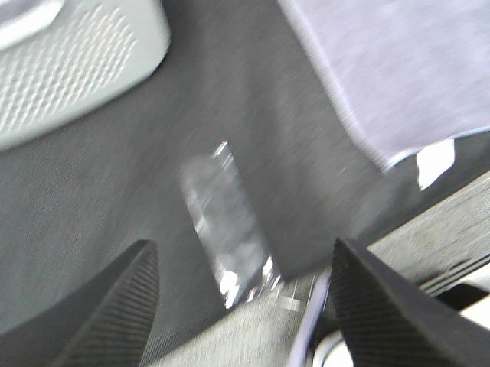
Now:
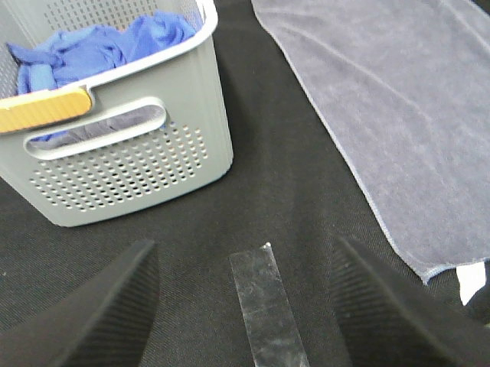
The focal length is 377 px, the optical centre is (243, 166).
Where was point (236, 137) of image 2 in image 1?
[169, 8]
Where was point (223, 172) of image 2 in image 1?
[159, 60]
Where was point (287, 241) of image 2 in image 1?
[244, 137]
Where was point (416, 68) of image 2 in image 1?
out of view
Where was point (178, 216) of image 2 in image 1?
[114, 120]
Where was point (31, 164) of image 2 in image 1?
out of view
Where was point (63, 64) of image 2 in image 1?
out of view
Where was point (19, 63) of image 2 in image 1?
out of view
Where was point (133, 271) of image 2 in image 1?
on the gripper
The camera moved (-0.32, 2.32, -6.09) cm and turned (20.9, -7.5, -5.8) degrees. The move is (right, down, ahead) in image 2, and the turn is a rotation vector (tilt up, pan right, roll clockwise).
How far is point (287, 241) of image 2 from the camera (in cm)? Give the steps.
Same point in image 1: (244, 137)
Lens distortion: small
Corrected for the turn = (244, 137) rotated by (-20.9, 7.5, 5.8) degrees = (291, 281)
Parallax in y = 281 − 241 = 40 px
Pixels from centre = 281 − 166 = 115 px
Depth = (focal length × move down − pixels from centre × move ahead) / parallax = (377 × 2.32 − 115 × (-6.09)) / 40 = (874.64 − (-700.35)) / 40 = 1574.99 / 40 = 39.4 cm
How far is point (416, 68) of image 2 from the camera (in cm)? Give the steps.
Same point in image 1: out of view, so can't triangulate
Estimated depth ≈ 54.0 cm
